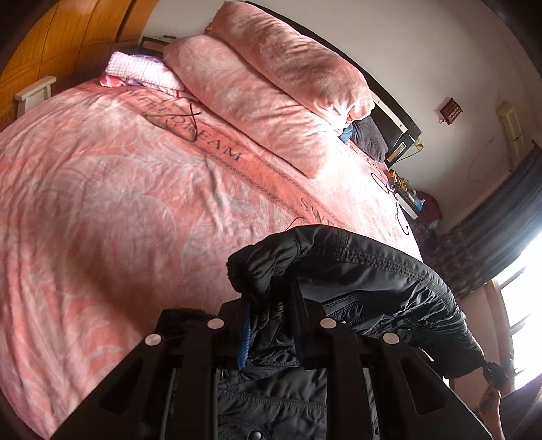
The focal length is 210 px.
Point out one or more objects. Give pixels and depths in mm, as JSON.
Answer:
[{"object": "pink bed", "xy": [119, 203], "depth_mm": 236}]

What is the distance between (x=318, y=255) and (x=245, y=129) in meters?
0.502

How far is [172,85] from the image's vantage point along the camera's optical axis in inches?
17.80

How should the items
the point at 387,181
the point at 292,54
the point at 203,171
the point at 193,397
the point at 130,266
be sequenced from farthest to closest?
the point at 387,181 → the point at 292,54 → the point at 203,171 → the point at 130,266 → the point at 193,397

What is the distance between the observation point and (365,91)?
45.9 centimetres

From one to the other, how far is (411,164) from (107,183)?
238.9 centimetres

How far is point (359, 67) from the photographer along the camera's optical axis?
120.4cm

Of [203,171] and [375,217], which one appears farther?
[375,217]

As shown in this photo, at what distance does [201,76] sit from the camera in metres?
0.437

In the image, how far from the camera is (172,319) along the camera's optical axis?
0.573ft

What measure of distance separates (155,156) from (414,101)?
2.111 metres

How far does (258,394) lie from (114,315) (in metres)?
0.188

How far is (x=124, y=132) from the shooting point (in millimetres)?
303

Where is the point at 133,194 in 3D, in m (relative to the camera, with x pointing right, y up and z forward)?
(-0.203, 0.053, 0.258)

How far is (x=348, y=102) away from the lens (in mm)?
459

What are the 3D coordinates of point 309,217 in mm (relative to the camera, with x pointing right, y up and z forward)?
(89, 32, 475)

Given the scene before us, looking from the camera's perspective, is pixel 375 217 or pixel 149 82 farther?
pixel 375 217

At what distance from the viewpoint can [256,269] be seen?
0.102 m
